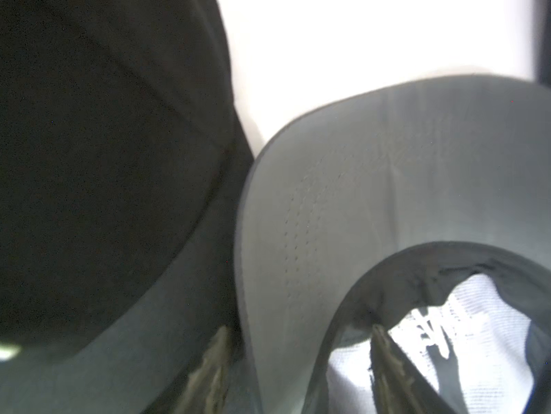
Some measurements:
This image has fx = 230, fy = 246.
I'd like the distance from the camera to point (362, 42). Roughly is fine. ~0.11 metres
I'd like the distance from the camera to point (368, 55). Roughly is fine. ~0.11 metres
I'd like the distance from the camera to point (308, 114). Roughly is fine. ~0.11 metres
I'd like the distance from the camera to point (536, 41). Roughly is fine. ~0.11 metres
